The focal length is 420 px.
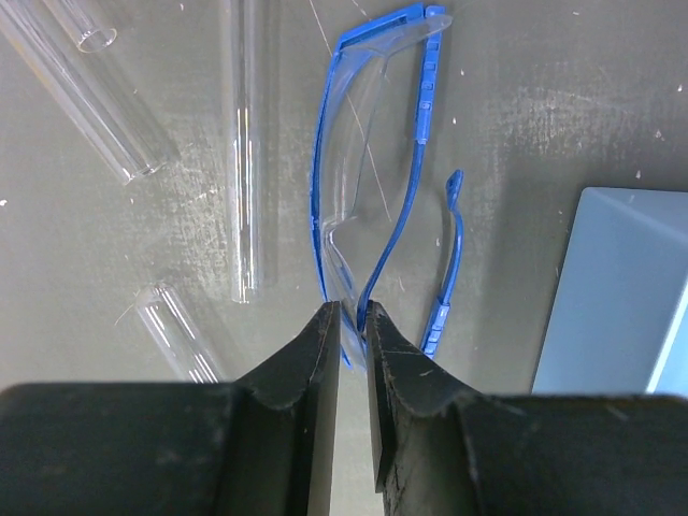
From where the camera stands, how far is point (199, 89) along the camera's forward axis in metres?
0.161

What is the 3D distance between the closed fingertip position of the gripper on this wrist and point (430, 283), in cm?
4.7

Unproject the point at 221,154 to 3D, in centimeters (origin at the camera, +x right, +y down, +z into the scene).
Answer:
(-5.2, -4.2, 16.9)

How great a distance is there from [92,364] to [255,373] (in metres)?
0.179

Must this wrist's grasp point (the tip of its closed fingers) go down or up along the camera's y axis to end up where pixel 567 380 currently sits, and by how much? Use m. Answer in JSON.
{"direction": "down", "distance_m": 0.026}

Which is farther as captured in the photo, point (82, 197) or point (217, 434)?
point (82, 197)

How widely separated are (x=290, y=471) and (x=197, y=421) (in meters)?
0.031

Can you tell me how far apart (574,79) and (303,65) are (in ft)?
0.317

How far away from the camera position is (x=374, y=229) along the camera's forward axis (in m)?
0.174

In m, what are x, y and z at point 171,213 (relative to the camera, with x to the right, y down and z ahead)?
(-0.077, -0.020, 0.182)

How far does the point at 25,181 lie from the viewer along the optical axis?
18.4 cm

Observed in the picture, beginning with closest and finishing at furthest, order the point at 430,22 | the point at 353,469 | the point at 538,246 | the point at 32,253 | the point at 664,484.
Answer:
the point at 664,484, the point at 430,22, the point at 538,246, the point at 32,253, the point at 353,469

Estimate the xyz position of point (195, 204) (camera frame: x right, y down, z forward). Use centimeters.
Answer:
(-6.6, -2.3, 17.9)

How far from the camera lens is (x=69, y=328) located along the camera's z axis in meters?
0.211

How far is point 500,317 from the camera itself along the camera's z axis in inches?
7.18

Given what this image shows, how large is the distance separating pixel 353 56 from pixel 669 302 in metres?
0.123

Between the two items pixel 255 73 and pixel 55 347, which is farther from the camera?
pixel 55 347

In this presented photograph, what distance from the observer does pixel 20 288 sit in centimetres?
20.6

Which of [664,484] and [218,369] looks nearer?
[664,484]

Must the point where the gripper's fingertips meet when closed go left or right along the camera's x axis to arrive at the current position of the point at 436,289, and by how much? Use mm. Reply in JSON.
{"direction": "right", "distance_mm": 37}

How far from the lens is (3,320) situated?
0.214 m

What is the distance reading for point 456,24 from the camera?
144mm

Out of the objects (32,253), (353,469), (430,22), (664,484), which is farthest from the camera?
(353,469)

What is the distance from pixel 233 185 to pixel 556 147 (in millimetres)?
127

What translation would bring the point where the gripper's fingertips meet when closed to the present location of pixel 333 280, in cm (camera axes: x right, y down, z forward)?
(-0.8, -1.0, 3.6)

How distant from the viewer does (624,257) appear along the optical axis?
12.2 cm

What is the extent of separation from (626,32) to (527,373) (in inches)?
5.47
